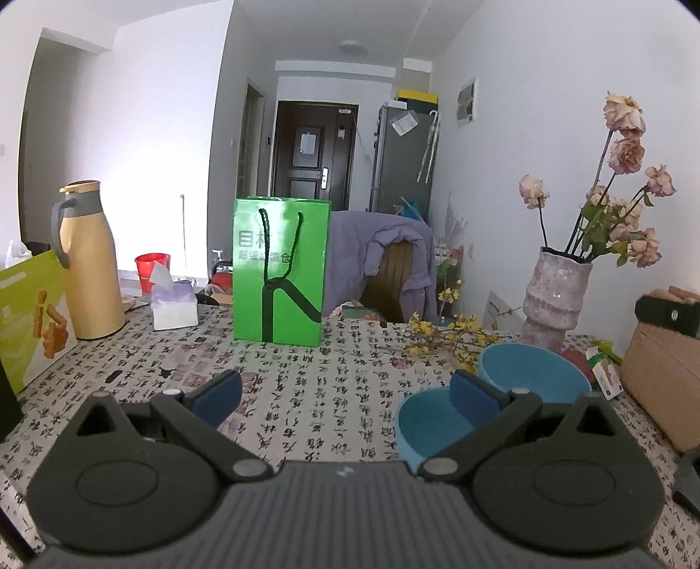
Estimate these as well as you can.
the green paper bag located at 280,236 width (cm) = 18
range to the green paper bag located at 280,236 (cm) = 60
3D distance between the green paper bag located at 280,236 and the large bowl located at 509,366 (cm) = 45
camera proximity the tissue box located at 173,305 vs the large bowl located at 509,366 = large bowl
